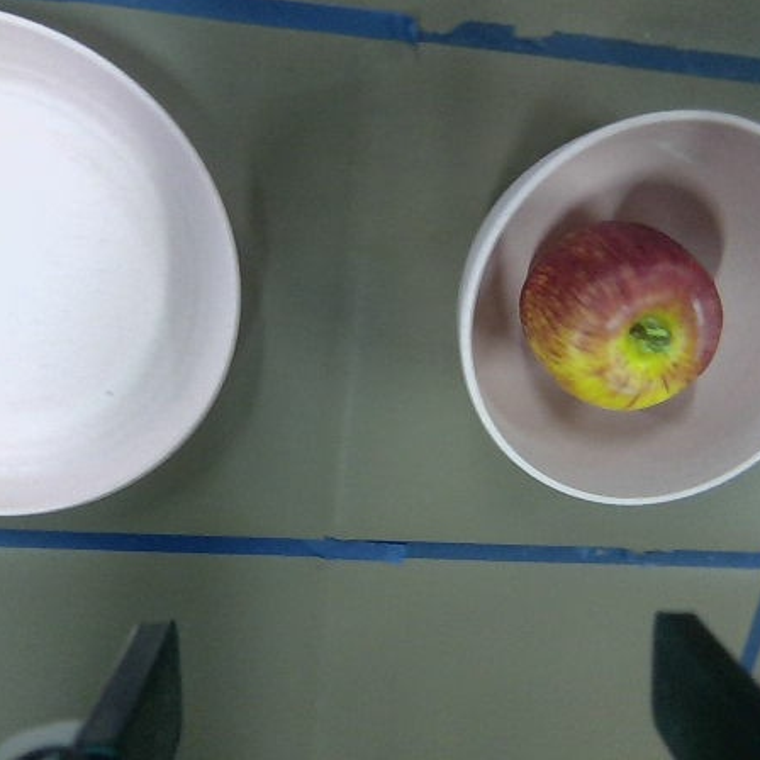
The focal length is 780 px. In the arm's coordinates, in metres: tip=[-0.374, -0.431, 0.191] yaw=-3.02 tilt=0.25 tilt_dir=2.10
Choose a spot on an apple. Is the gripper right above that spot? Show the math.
Apple: at (621, 309)
Where the gripper would land: (331, 339)
Error right in the image ~ 0.099 m
Error up in the image ~ 0.030 m
Image right, in the arm's axes = (cos(yaw), sin(yaw)) = (cos(-3.02), sin(-3.02)) = (-0.993, -0.121)
Image up, in the arm's axes = (-sin(yaw), cos(yaw)) = (0.121, -0.993)
Move = error right * image right + error up * image up = 0.099 * (-0.993, -0.121) + 0.030 * (0.121, -0.993) = (-0.095, -0.042) m
Target = tip + move = (-0.374, -0.431) + (-0.095, -0.042) = (-0.469, -0.473) m
Length of the move = sqrt((-0.095)**2 + (-0.042)**2) = 0.104 m
Lined up (within 0.02 m)? 0.104 >= 0.02, so no
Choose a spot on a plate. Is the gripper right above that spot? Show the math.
Plate: at (22, 267)
Where the gripper would land: (331, 339)
Error right in the image ~ -0.126 m
Error up in the image ~ 0.036 m
Image right, in the arm's axes = (cos(yaw), sin(yaw)) = (cos(-3.02), sin(-3.02)) = (-0.993, -0.121)
Image up, in the arm's axes = (-sin(yaw), cos(yaw)) = (0.121, -0.993)
Move = error right * image right + error up * image up = -0.126 * (-0.993, -0.121) + 0.036 * (0.121, -0.993) = (0.129, -0.021) m
Target = tip + move = (-0.374, -0.431) + (0.129, -0.021) = (-0.245, -0.452) m
Length of the move = sqrt(0.129**2 + (-0.021)**2) = 0.131 m
Lined up (within 0.02 m)? 0.131 >= 0.02, so no
